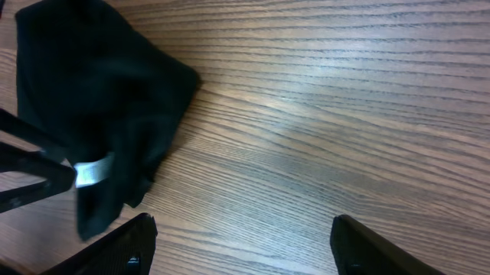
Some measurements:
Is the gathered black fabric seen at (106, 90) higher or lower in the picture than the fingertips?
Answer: higher
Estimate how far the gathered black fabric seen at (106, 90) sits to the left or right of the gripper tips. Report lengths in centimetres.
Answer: left 13.9 centimetres
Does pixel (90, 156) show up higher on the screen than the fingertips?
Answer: yes
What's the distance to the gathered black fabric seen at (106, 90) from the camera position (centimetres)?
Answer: about 24.8 centimetres
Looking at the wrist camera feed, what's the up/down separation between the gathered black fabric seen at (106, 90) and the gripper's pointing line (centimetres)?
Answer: up 1.0 centimetres
